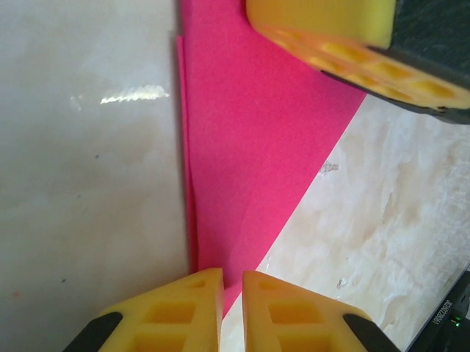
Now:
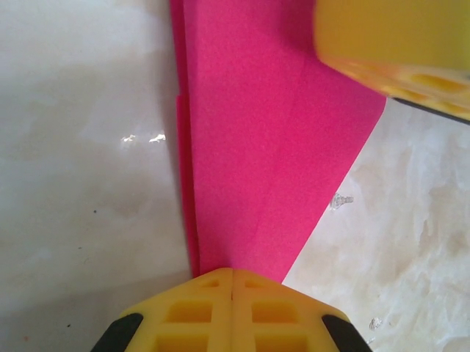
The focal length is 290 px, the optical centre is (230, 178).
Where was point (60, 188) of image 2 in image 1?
[58, 126]
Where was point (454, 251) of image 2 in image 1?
[407, 221]
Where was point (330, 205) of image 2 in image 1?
[319, 172]
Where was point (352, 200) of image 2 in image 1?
[337, 168]
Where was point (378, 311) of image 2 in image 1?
[345, 272]
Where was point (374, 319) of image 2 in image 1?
[341, 279]
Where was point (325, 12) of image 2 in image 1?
moved
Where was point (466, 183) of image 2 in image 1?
[425, 161]
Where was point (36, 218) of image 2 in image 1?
[29, 159]
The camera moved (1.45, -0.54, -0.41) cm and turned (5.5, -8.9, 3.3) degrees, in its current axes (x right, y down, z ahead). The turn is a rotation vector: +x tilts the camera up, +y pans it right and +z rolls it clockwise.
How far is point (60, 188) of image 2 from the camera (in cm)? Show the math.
In image 1: (58, 126)
Lens distortion: small
With the camera's turn undone = (58, 126) rotated by (-5.5, 8.9, -3.3) degrees = (114, 165)
Shift in x = 114 - 60 = 54 px
Pixels from centre = 114 - 230 = -116 px
Depth = (focal length * move right - pixels from centre * move ahead) / shift = (290 * 1.45 - (-116) * (-0.41)) / 54 = (420.5 - 47.56) / 54 = 372.94 / 54 = 6.9 cm
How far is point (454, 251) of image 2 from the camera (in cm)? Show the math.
In image 1: (407, 221)
Lens distortion: small
With the camera's turn undone = (407, 221) rotated by (-5.5, 8.9, -3.3) degrees = (484, 244)
Shift in x = 484 - 454 = 30 px
Pixels from centre = 484 - 230 = 254 px
Depth = (focal length * move right - pixels from centre * move ahead) / shift = (290 * 1.45 - 254 * (-0.41)) / 30 = (420.5 - (-104.14)) / 30 = 524.64 / 30 = 17.5 cm
